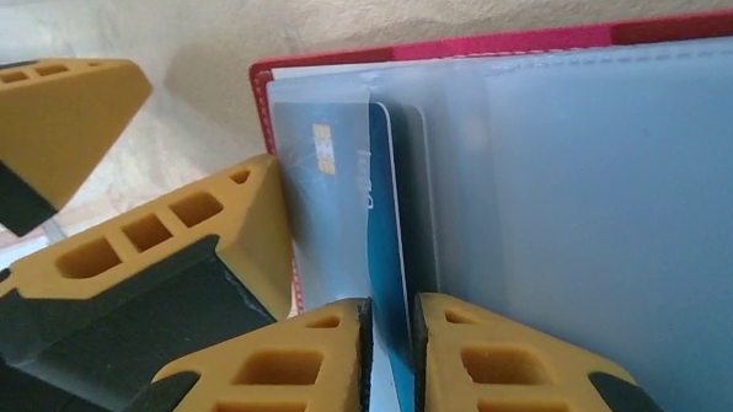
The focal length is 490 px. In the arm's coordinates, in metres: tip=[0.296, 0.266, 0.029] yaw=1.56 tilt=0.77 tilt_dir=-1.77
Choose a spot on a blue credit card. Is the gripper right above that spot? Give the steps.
Blue credit card: pixel (384, 183)
Where the gripper would land: (407, 307)
Gap right in the image ≈ -0.009 m
Gap up in the image ≈ 0.024 m
Image right, in the arm's axes = (cos(yaw), sin(yaw)) = (cos(1.56), sin(1.56)) = (0.011, 1.000)
Image up, in the arm's axes = (-sin(yaw), cos(yaw)) = (-1.000, 0.011)
Move = gap right * image right + gap up * image up = -0.009 * (0.011, 1.000) + 0.024 * (-1.000, 0.011) = (-0.024, -0.009) m
New position = tip + move = (0.296, 0.266) + (-0.024, -0.009) = (0.272, 0.257) m
Length of the move = sqrt((-0.024)^2 + (-0.009)^2) = 0.026 m
Lined up (within 0.02 m)? 0.026 >= 0.02, so no
